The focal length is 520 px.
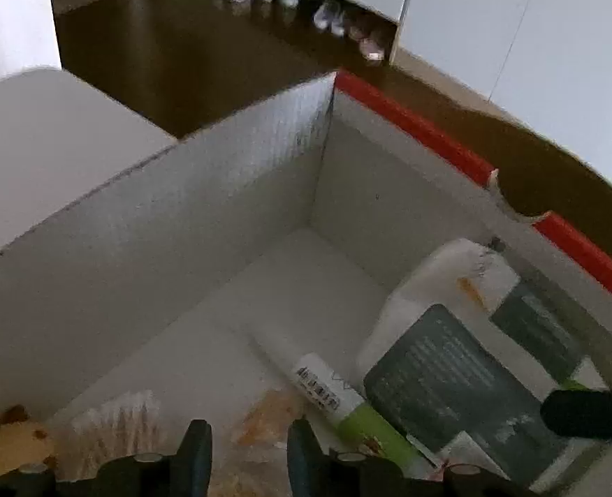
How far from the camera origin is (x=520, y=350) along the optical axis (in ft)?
0.67

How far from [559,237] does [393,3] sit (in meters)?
1.79

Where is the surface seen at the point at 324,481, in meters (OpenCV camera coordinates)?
(0.004, 0.046, 0.096)

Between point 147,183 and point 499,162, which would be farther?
point 499,162

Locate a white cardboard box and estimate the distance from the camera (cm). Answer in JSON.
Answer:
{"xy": [144, 234], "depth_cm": 19.5}

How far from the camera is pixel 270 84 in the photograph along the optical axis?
5.707 feet

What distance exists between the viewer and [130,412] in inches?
7.11

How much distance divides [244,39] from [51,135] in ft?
5.75

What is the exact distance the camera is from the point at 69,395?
20.9cm

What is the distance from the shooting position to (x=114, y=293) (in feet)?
0.65

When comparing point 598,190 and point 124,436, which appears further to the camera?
point 598,190

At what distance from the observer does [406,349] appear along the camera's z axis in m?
0.22

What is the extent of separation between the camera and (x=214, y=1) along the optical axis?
6.970 feet

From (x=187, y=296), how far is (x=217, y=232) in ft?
0.12

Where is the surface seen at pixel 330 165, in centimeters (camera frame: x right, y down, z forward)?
(1.3, -4.3, 26.9)

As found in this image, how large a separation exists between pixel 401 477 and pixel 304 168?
0.19 meters

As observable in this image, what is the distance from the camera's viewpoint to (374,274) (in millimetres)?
286

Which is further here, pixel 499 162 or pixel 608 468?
pixel 499 162
